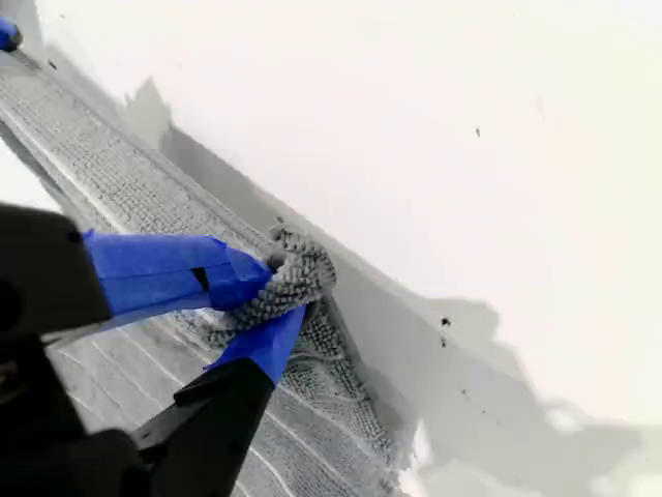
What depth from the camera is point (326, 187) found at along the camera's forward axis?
147mm

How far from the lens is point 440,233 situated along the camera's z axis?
0.13 m

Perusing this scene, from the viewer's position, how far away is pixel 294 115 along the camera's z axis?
144mm

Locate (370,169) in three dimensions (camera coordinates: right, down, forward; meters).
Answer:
(0.010, -0.023, 0.134)

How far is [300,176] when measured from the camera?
0.15 meters

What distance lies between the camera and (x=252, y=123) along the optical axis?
155 millimetres

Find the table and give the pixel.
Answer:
[497,415]

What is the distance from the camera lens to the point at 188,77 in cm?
16.7

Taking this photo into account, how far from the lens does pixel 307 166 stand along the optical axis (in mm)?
148

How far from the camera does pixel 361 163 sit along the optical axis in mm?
135

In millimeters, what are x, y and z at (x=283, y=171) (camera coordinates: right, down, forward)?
(-17, -25, 155)

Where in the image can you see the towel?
(136,198)
